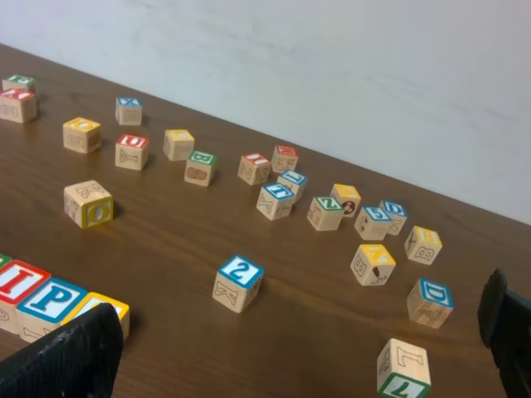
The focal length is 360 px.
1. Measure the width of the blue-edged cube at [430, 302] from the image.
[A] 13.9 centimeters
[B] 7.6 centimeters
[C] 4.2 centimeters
C
